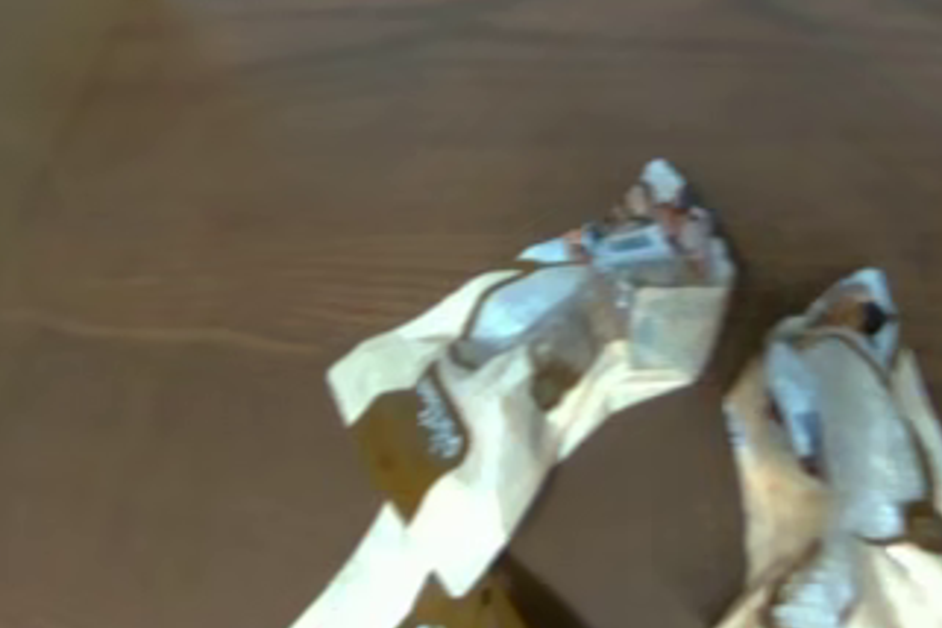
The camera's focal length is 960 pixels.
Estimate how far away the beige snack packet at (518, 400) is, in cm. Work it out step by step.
Actual span ≈ 20.7 cm
Edges: (381, 487), (731, 266)
Span in pixels = √((731 - 381)² + (487 - 266)²) = 414 px
Distance = focal length × actual span / span in pixels = 960 × 20.7 / 414 = 48.0 cm
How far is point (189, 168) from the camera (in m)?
0.69
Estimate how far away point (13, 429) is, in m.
0.62
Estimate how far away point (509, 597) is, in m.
0.45
